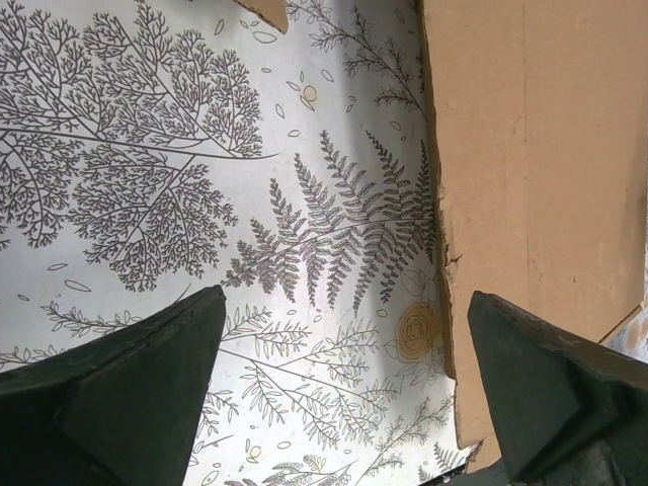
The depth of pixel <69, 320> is 16.6 cm.
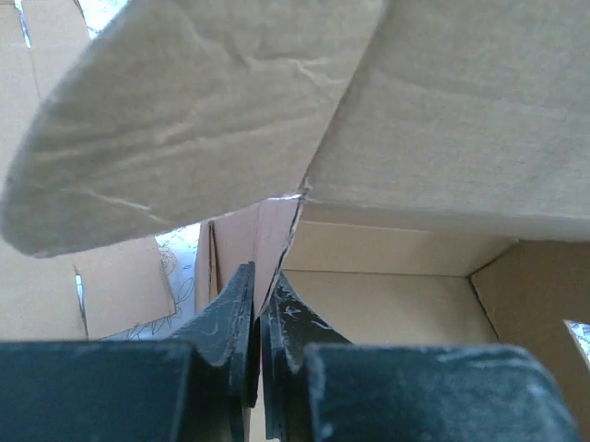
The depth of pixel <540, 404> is 3.1 cm.
